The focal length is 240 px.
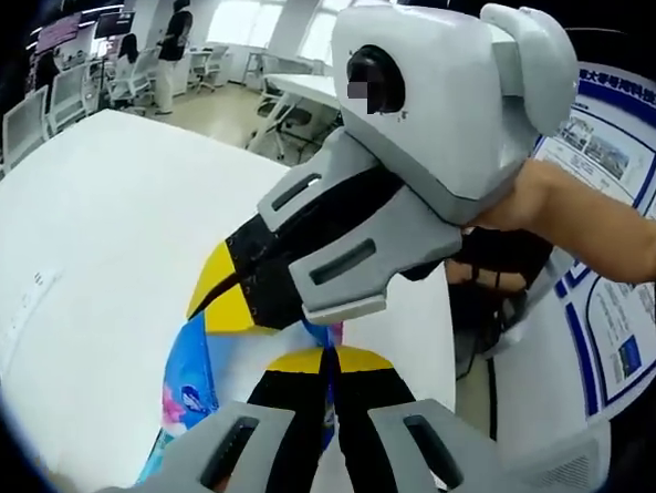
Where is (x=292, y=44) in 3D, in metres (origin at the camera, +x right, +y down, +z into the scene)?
(-0.689, -3.783, 3.151)

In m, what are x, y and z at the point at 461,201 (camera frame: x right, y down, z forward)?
(0.039, -0.013, 0.060)

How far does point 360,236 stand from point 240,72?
4958 millimetres

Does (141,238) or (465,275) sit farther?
(465,275)

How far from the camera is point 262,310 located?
0.083 meters

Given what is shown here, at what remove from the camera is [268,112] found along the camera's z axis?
5.795 ft

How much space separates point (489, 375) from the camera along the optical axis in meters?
1.104

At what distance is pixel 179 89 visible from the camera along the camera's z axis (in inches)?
94.30

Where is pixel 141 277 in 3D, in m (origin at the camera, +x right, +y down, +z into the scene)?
(-0.223, 0.038, 0.211)

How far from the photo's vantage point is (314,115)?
6.787ft

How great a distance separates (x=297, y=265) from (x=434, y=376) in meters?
0.289

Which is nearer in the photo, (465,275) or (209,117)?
(465,275)

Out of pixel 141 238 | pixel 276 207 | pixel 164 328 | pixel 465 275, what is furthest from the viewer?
pixel 465 275

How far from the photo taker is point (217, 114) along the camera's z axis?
2.442 m

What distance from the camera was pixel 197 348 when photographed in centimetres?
9.0

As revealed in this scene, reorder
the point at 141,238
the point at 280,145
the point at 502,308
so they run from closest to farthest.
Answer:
the point at 141,238 → the point at 502,308 → the point at 280,145

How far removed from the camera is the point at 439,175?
2.35 inches

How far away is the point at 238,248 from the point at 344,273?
0.165 ft

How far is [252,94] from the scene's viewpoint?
11.336 ft

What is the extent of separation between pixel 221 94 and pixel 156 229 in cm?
411.6

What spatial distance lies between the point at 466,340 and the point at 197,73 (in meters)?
4.759

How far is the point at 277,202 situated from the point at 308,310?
0.052m

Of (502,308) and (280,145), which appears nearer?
(502,308)
